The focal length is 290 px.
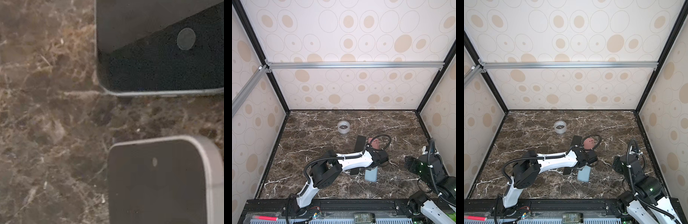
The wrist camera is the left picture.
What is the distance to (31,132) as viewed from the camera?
0.584 ft

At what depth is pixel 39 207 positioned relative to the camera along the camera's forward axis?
172mm

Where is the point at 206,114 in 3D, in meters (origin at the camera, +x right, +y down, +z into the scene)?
(0.040, 0.000, 0.123)

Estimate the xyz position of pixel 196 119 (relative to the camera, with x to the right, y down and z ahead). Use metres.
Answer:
(0.037, 0.003, 0.125)

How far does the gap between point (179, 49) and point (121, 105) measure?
39mm

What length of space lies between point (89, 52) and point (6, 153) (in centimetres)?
7.4

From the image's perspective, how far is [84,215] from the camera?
15.4 centimetres

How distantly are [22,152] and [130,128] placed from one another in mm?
68

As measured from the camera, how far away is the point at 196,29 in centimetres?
12.1

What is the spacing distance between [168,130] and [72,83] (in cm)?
5.7

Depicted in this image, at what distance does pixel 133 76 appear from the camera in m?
0.136

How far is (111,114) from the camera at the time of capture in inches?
5.93

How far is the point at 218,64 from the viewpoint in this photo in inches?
4.51

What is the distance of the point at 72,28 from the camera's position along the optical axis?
0.550 ft

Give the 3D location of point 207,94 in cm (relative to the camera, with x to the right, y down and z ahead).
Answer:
(3.9, -0.7, 11.8)

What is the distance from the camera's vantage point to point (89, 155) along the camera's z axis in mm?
156
